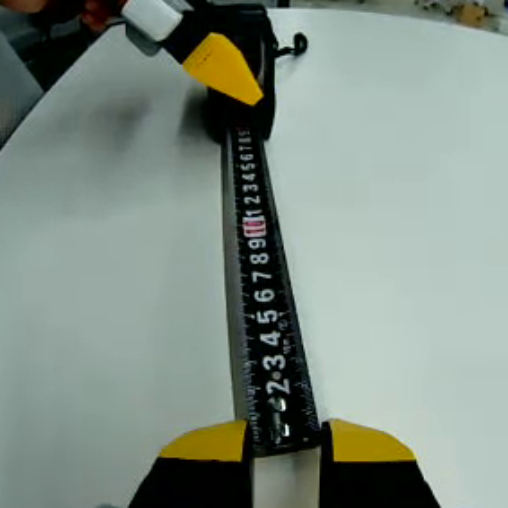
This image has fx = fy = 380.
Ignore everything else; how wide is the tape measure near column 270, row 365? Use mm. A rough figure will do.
approximately 26 mm
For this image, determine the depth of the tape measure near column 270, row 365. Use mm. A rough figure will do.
approximately 125 mm
